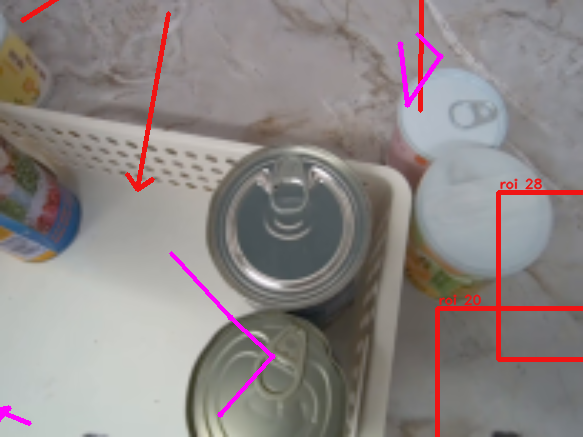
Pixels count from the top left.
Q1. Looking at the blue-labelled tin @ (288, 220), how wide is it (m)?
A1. About 0.086 meters

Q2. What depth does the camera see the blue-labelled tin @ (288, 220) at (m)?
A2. About 0.208 meters

